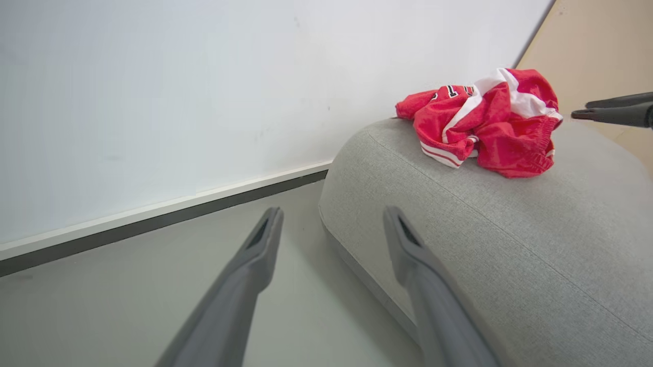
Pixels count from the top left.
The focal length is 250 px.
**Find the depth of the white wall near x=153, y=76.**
389 millimeters

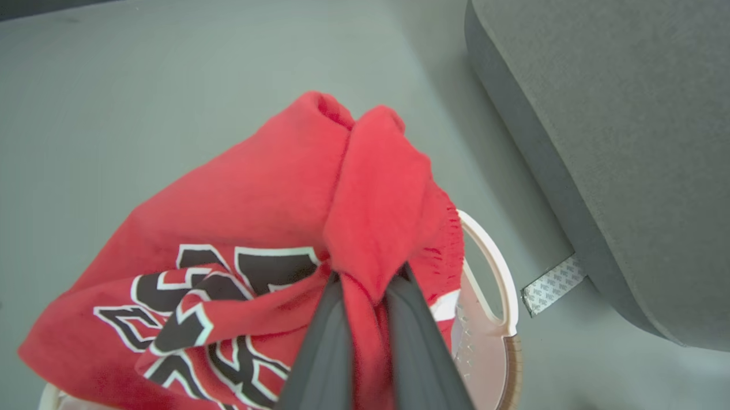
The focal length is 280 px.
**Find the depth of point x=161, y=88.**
380 millimeters

